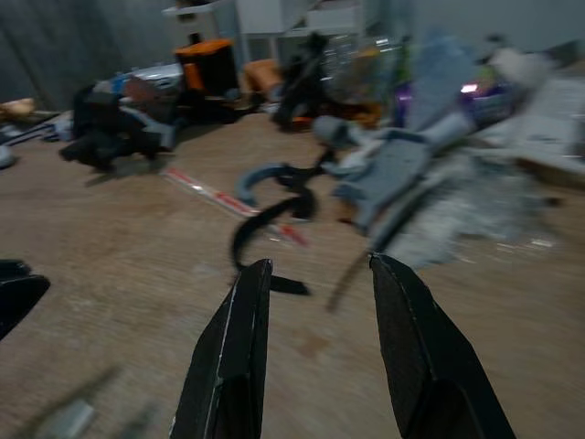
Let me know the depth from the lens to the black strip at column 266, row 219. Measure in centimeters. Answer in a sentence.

The depth is 29.3 centimeters.

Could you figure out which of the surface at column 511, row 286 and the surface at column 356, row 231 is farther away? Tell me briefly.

Looks like the surface at column 356, row 231.

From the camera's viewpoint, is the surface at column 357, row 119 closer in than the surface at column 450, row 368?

No

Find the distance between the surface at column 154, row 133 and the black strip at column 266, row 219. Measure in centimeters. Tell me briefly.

Approximately 20.7 centimeters.

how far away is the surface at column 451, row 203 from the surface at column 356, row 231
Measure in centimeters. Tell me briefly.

~6.8 centimeters

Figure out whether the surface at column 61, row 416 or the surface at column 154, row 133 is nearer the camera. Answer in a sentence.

I'd say the surface at column 61, row 416.

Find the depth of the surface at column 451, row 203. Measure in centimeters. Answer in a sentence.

It's roughly 25.7 centimeters from the lens.

